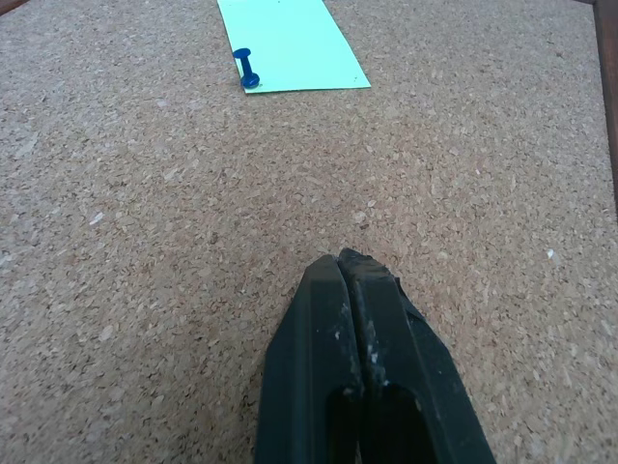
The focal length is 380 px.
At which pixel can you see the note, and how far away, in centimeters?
(291, 43), 17.1 centimeters

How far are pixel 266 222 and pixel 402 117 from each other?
0.237 ft

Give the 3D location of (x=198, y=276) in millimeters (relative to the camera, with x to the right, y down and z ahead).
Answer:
(-30, 12, 104)

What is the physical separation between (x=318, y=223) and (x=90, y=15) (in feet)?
0.51

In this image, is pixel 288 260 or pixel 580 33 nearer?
pixel 288 260

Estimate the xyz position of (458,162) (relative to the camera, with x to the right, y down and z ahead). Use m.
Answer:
(0.053, -0.026, 0.136)

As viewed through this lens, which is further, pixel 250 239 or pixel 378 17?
pixel 378 17

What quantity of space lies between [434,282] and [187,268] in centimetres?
6.9

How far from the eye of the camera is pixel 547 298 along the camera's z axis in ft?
0.35

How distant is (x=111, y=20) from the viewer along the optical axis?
0.17m

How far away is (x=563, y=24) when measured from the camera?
200 millimetres

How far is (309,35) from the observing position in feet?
0.58

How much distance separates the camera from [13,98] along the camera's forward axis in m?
0.14

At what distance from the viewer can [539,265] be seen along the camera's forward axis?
0.374ft

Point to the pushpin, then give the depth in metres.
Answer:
[247, 70], 0.146 metres

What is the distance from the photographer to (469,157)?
0.14 metres

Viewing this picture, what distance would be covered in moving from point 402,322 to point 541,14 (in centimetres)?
22.2

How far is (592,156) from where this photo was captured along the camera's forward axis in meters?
0.14

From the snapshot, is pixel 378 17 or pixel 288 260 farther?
pixel 378 17
